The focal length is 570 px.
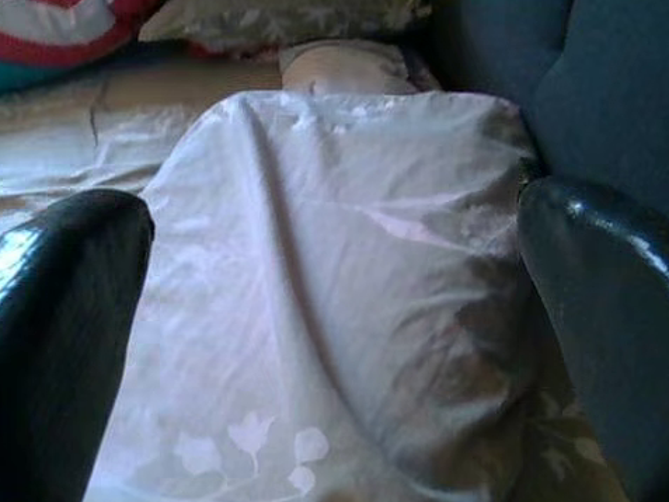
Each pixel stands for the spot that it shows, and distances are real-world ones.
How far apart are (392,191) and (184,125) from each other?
0.458m

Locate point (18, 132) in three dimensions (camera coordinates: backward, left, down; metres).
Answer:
(-0.838, 0.465, -0.174)

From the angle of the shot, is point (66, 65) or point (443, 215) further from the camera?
point (66, 65)

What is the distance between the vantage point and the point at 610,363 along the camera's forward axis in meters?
0.075

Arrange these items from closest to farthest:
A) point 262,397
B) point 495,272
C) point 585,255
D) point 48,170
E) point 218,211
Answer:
point 585,255 < point 262,397 < point 495,272 < point 218,211 < point 48,170

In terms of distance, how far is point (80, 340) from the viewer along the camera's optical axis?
0.072 m

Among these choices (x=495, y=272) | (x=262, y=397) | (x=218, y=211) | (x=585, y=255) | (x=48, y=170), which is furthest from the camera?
(x=48, y=170)

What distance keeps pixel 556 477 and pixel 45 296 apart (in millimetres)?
399

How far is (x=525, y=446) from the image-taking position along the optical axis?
39.8 cm

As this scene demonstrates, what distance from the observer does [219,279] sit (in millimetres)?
406

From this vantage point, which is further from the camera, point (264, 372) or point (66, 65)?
point (66, 65)

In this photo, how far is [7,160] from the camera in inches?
31.04

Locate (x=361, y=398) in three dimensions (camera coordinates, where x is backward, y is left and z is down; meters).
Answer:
(-0.293, -0.014, 0.078)

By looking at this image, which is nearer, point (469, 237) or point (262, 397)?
point (262, 397)

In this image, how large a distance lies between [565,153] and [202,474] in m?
0.378

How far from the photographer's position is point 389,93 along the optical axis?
736mm

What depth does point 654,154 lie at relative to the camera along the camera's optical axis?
1.168 feet

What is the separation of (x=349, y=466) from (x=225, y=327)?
14.8cm

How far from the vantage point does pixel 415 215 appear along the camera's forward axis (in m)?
0.421

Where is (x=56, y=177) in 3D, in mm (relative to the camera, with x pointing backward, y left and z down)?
(-750, 367, -97)

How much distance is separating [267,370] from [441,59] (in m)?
0.643

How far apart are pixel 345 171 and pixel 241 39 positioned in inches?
18.89

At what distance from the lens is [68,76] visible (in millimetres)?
928
